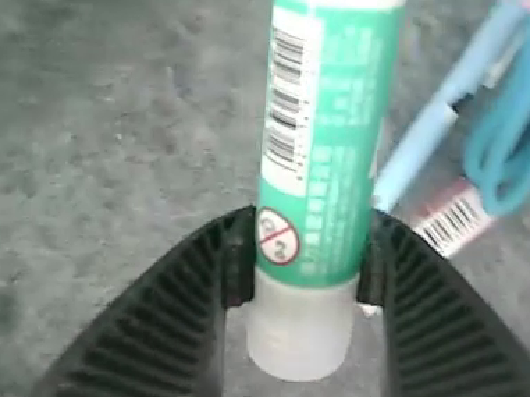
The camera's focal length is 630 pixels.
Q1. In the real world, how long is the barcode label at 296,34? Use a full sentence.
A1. Taking its longest dimension, the barcode label at 296,34 measures about 0.032 m.

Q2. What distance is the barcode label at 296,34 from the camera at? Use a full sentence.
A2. Relative to the camera, the barcode label at 296,34 sits at a depth of 0.102 m.

